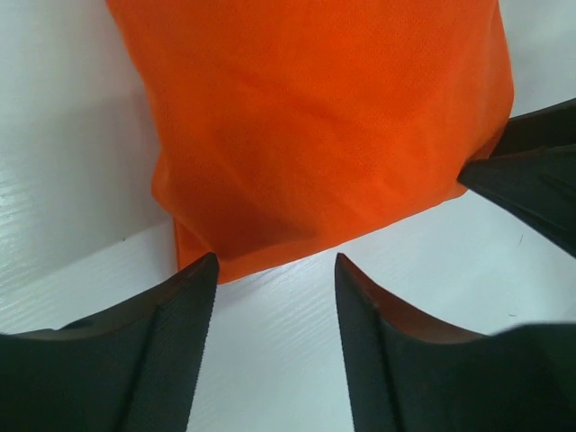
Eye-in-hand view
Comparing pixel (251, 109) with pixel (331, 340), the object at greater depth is pixel (331, 340).
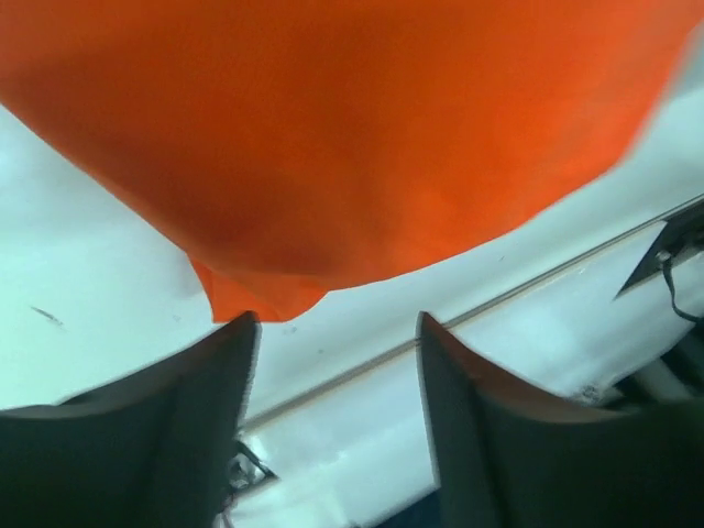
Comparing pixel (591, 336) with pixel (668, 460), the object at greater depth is pixel (591, 336).
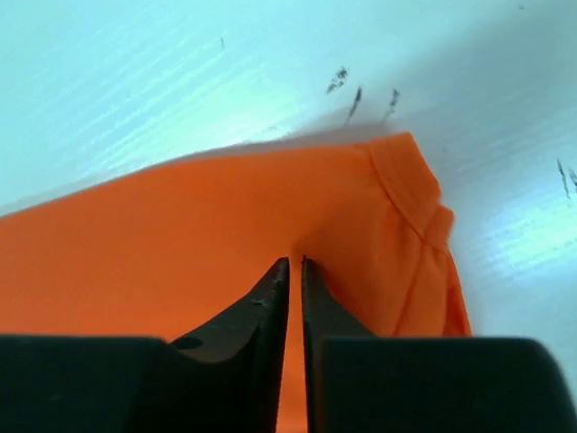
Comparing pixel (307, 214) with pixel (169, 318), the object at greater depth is pixel (169, 318).
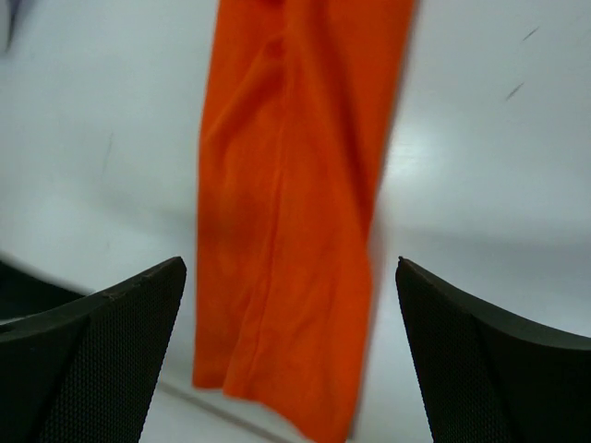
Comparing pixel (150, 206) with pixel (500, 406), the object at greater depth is pixel (150, 206).
